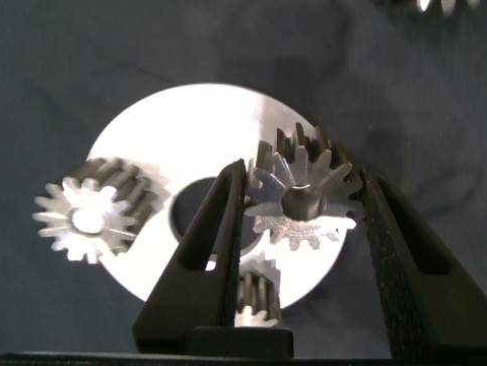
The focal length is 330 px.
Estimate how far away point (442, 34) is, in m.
0.15
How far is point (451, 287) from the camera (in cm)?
7.4
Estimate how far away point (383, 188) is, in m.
0.10
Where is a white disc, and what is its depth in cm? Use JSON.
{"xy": [191, 128], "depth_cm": 15.3}
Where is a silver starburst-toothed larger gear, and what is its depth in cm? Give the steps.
Pixel: (304, 208)
Opposite edges: (300, 243), (310, 141)
Apparent size = sqrt((310 - 300)^2 + (243 - 141)^2) = 102 px
Real size ≈ 3.8 cm
Distance from the camera = focal length * real size / apparent size = 330 * 3.8 / 102 = 12.3 cm
